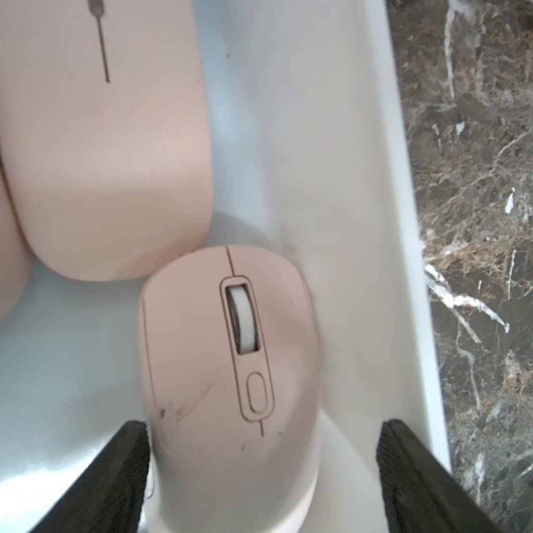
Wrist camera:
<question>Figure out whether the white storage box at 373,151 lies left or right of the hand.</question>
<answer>With respect to the fingers, the white storage box at 373,151 is located on the right.</answer>
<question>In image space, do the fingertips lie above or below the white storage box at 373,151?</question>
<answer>The fingertips appear below the white storage box at 373,151 in the image.</answer>
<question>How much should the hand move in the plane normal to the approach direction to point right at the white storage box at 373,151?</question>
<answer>The alignment correction needed for the white storage box at 373,151 in the gripper's own frame is 2.8 cm to the right and 6.9 cm up.</answer>
